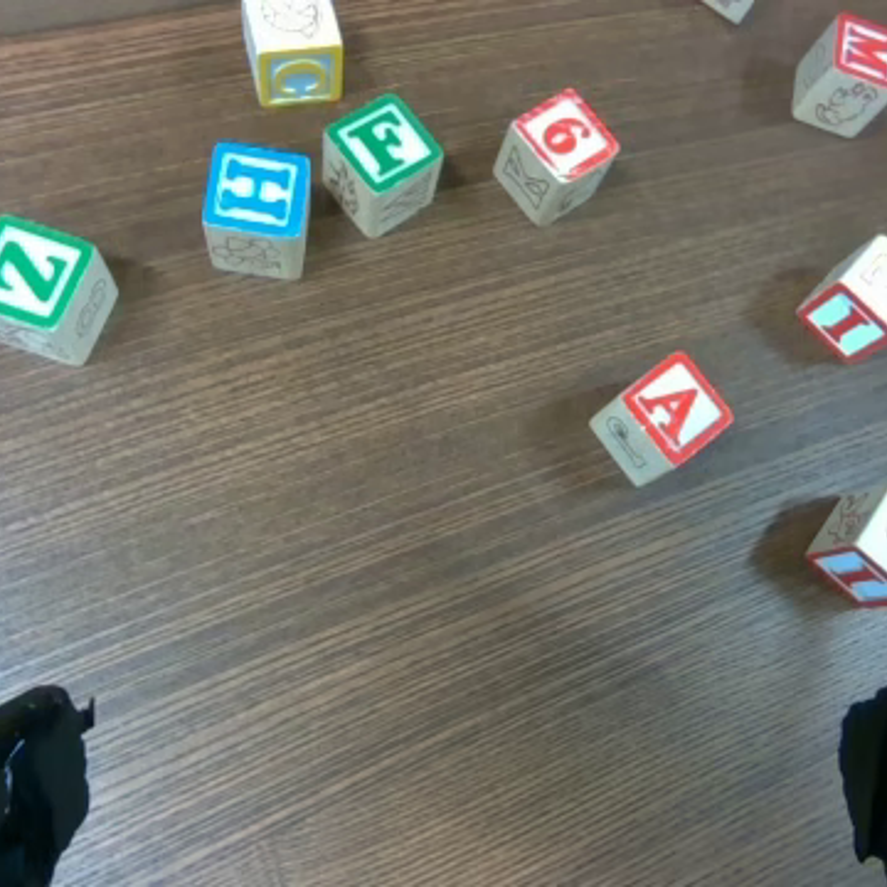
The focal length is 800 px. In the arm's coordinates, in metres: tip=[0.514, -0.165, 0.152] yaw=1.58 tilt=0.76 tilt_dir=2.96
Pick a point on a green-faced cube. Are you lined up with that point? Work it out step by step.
Green-faced cube: at (383, 149)
Spot straight below the gripper: (385, 701)
Error right in the picture: about -0.010 m
Error up in the picture: about 0.171 m
Picture right, in the arm's axes = (cos(yaw), sin(yaw)) = (cos(1.58), sin(1.58)) = (-0.009, 1.000)
Picture up, in the arm's axes = (-sin(yaw), cos(yaw)) = (-1.000, -0.009)
Move = error right * picture right + error up * picture up = -0.010 * (-0.009, 1.000) + 0.171 * (-1.000, -0.009) = (-0.171, -0.012) m
Goal = tip + move = (0.514, -0.165) + (-0.171, -0.012) = (0.343, -0.177) m
Distance to move = sqrt((-0.171)^2 + (-0.012)^2) = 0.171 m
Lined up (within 0.02 m)? 0.171 >= 0.02, so no
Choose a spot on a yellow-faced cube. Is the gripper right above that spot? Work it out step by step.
Yellow-faced cube: at (299, 82)
Spot straight below the gripper: (385, 701)
Error right in the picture: about -0.040 m
Error up in the picture: about 0.207 m
Picture right, in the arm's axes = (cos(yaw), sin(yaw)) = (cos(1.58), sin(1.58)) = (-0.009, 1.000)
Picture up, in the arm's axes = (-sin(yaw), cos(yaw)) = (-1.000, -0.009)
Move = error right * picture right + error up * picture up = -0.040 * (-0.009, 1.000) + 0.207 * (-1.000, -0.009) = (-0.207, -0.042) m
Goal = tip + move = (0.514, -0.165) + (-0.207, -0.042) = (0.307, -0.207) m
Distance to move = sqrt((-0.207)^2 + (-0.042)^2) = 0.211 m
Lined up (within 0.02 m)? 0.211 >= 0.02, so no
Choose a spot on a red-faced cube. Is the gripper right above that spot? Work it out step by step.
Red-faced cube: at (558, 149)
Spot straight below the gripper: (385, 701)
Error right in the picture: about 0.049 m
Error up in the picture: about 0.181 m
Picture right, in the arm's axes = (cos(yaw), sin(yaw)) = (cos(1.58), sin(1.58)) = (-0.009, 1.000)
Picture up, in the arm's axes = (-sin(yaw), cos(yaw)) = (-1.000, -0.009)
Move = error right * picture right + error up * picture up = 0.049 * (-0.009, 1.000) + 0.181 * (-1.000, -0.009) = (-0.181, 0.047) m
Goal = tip + move = (0.514, -0.165) + (-0.181, 0.047) = (0.333, -0.118) m
Distance to move = sqrt((-0.181)^2 + 0.047^2) = 0.187 m
Lined up (within 0.02 m)? 0.187 >= 0.02, so no
